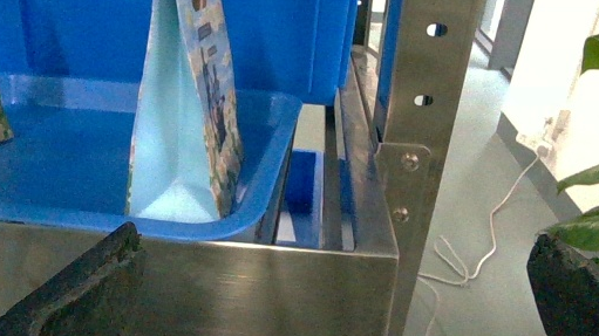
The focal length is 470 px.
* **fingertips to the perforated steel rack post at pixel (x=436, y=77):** 23.1cm
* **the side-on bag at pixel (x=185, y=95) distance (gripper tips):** 17.6cm
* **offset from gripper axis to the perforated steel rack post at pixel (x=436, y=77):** right 8.0cm and down 5.3cm
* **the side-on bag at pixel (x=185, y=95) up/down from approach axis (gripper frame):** down 4.1cm
